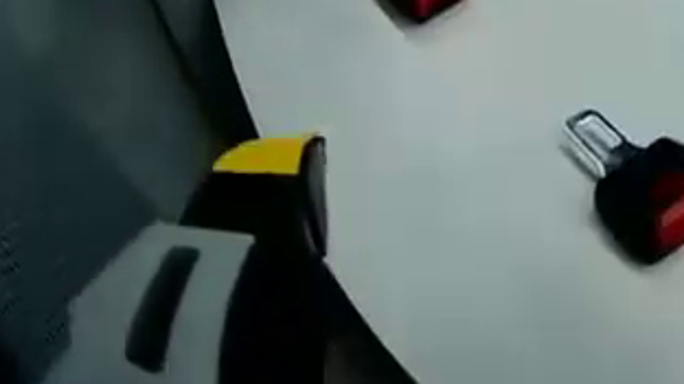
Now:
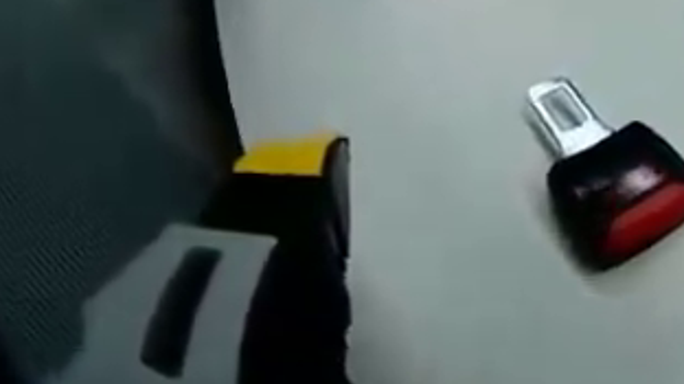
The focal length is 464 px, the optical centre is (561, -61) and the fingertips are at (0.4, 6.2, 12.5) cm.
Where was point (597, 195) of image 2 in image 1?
[641, 200]
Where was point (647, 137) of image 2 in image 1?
[674, 148]
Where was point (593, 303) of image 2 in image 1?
[647, 293]
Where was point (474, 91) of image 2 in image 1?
[505, 128]
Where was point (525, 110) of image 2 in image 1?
[562, 143]
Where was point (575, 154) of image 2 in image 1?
[613, 172]
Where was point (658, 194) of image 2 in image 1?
out of view
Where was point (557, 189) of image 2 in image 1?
[603, 202]
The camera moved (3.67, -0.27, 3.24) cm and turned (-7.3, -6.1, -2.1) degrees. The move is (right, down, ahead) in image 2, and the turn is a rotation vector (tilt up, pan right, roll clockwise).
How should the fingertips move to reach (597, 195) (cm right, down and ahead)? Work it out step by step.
In image 1: (641, 200)
Lens distortion: too large to triangulate
Estimated depth ≈ 14.8 cm
Right of the camera ≈ 1.3 cm
Down from the camera ≈ 9.2 cm
From the fingertips = (right, down, depth) − fingertips = (1.3, 9.2, 14.8) − (0.4, 6.2, 12.5) = (0.9, 3.0, 2.3) cm
If I closed now, would that point be between the fingertips? no
